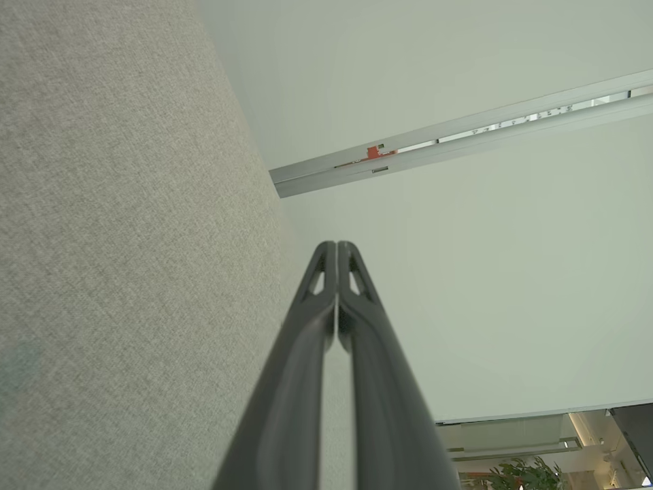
Which of pixel x=113, y=25 or pixel x=651, y=343 is the shorter distance from the camera?
That's pixel x=113, y=25.
Please determine how far apart pixel x=113, y=25 and pixel x=179, y=455 are. [inches]
Straight line: 10.5 in.
Judging by depth only, is pixel x=43, y=120 nearer to the viewer than pixel x=166, y=438?
Yes.
Estimate the distance from the camera to pixel x=386, y=87. [inches]
The camera is 24.5 in from pixel x=386, y=87.
